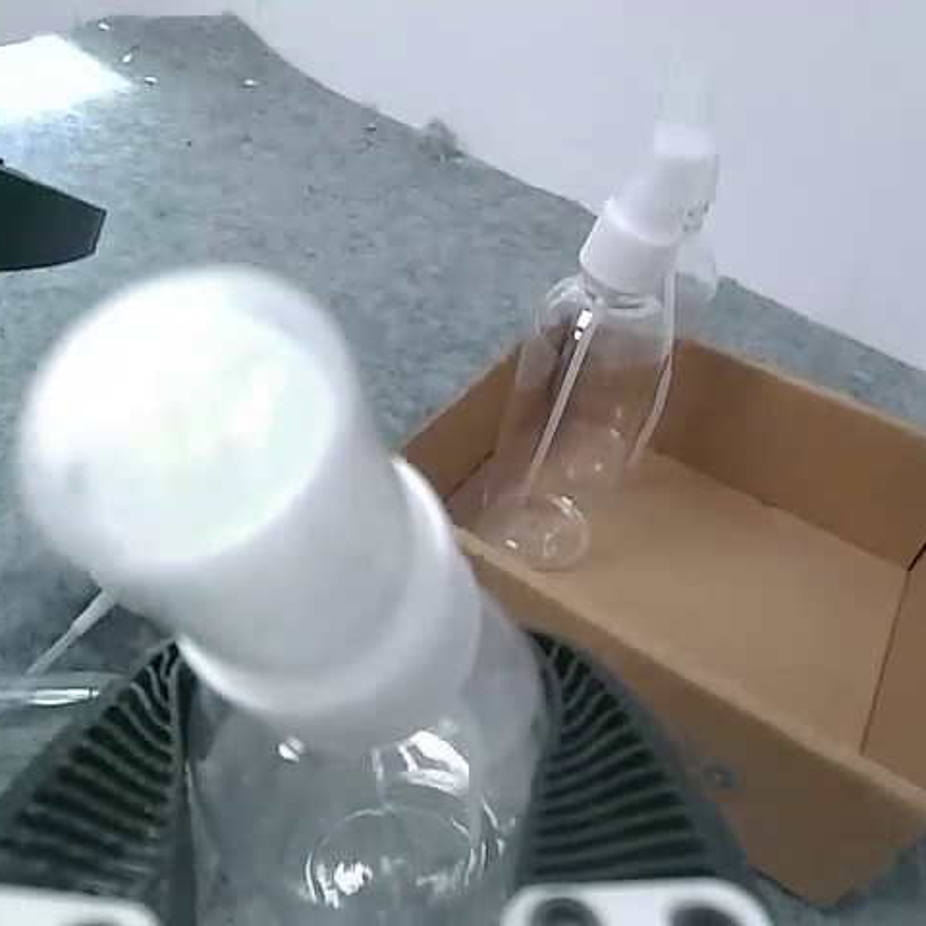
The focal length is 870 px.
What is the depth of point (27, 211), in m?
0.176
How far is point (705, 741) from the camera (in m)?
0.209
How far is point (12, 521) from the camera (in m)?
0.276
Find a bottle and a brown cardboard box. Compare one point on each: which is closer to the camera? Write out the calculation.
Bottle: pixel (593, 375), depth ~ 26.1 cm
Brown cardboard box: pixel (776, 583), depth ~ 29.7 cm
Depths: 26.1 < 29.7
Answer: bottle
